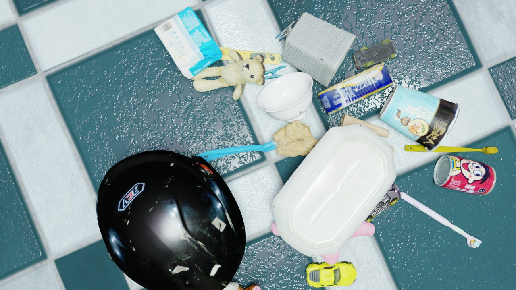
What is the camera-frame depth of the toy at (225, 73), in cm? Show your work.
Opposite edges: (201, 92), (262, 55)
Real span parallel to the image plane ≈ 14.6 cm
Apparent span = √((262 - 201)² + (92 - 55)²) = 71 px
Focal length ≈ 370 px
Distance from the camera = focal length × real span / apparent span = 370 × 14.6 / 71 = 76.1 cm
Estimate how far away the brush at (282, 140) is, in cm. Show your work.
Opposite edges: (207, 160), (309, 126)
Real span parallel to the image plane ≈ 22.0 cm
Apparent span = √((309 - 207)² + (160 - 126)²) = 108 px
Distance from the camera = focal length × real span / apparent span = 370 × 22.0 / 108 = 75.4 cm
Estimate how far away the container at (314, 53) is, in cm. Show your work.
Opposite edges: (290, 31), (342, 62)
Real span parallel to the image plane ≈ 12.1 cm
Apparent span = √((342 - 290)² + (62 - 31)²) = 61 px
Distance from the camera = focal length × real span / apparent span = 370 × 12.1 / 61 = 73.4 cm
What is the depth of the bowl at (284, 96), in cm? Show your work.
Opposite edges: (257, 96), (312, 96)
Real span parallel to the image plane ≈ 11.0 cm
Apparent span = 312 - 257 = 55 px
Distance from the camera = focal length × real span / apparent span = 370 × 11.0 / 55 = 74.0 cm
